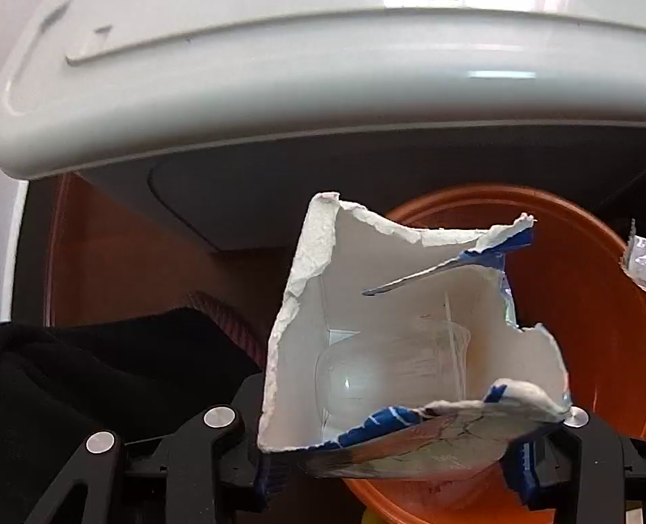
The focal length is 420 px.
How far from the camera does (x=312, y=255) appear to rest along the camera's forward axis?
0.081 m

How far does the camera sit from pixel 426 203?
0.816ft

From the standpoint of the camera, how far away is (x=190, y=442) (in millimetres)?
74

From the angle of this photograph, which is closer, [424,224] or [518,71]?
[518,71]

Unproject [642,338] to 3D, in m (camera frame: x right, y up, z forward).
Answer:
(0.209, -0.055, 0.214)

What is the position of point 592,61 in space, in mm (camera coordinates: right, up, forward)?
(144, 111, 174)

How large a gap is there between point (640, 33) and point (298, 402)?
11.50 inches

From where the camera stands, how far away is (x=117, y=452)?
0.072 metres

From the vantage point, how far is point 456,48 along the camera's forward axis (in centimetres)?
18.5

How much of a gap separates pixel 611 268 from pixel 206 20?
304 mm

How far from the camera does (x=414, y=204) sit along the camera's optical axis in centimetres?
24.9

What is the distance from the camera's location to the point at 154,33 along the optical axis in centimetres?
21.6

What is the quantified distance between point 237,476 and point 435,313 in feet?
0.173

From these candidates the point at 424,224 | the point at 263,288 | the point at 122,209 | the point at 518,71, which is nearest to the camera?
the point at 518,71

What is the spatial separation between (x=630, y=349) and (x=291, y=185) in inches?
11.14

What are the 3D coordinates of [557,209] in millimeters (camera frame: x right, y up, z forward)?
(149, 33, 236)

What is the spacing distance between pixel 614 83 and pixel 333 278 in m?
0.197

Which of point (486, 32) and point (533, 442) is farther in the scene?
point (486, 32)

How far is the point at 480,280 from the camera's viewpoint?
84 mm

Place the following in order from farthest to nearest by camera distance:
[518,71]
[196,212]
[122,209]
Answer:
[122,209] > [196,212] > [518,71]

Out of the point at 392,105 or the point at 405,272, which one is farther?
the point at 392,105

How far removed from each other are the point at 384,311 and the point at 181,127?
15.4 cm

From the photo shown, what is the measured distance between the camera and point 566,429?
2.67 inches
